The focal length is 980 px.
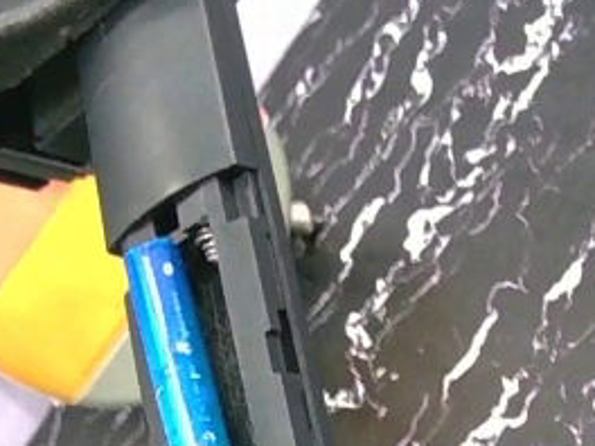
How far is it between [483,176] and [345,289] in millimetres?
118

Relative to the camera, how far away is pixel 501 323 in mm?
561

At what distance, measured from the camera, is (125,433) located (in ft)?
2.354

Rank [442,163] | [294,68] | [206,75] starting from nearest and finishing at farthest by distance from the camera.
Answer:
[206,75]
[442,163]
[294,68]

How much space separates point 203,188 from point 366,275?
48.7 centimetres

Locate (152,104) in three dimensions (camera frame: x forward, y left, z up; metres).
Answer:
(0.185, 0.025, 0.021)

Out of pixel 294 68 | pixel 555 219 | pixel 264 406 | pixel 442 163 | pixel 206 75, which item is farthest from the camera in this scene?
pixel 294 68

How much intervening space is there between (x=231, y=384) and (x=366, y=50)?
2.169 feet

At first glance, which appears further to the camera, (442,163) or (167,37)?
(442,163)

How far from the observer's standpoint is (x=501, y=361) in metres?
0.545

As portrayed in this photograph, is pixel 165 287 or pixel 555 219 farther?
pixel 555 219

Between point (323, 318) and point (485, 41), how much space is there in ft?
0.778

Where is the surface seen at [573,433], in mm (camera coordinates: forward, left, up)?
(489, -144, -109)

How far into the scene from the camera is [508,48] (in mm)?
701

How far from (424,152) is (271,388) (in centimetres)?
54.6

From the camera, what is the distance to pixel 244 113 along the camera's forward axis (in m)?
0.179

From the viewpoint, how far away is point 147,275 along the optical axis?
0.175m

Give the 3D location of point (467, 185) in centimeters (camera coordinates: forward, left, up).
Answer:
(64.6, -11.3, 2.4)

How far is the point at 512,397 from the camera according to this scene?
1.725 ft

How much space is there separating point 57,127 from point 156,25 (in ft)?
0.192

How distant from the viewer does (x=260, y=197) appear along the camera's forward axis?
0.173 m

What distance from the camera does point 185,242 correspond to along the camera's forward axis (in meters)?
0.179

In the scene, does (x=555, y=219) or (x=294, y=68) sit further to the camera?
(x=294, y=68)
